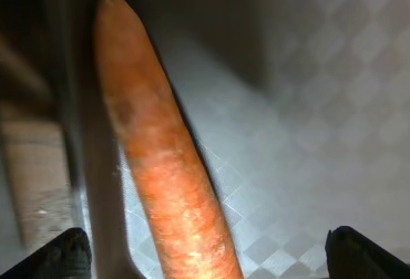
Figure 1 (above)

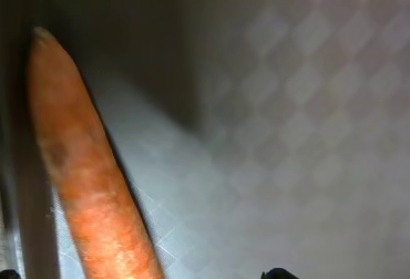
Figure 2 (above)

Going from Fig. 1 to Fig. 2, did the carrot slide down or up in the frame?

down

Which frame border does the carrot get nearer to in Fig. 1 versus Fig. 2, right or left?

right

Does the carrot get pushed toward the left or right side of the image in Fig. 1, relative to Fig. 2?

right

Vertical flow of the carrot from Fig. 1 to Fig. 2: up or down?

down

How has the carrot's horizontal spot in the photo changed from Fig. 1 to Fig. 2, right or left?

left

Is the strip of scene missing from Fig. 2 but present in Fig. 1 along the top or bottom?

bottom

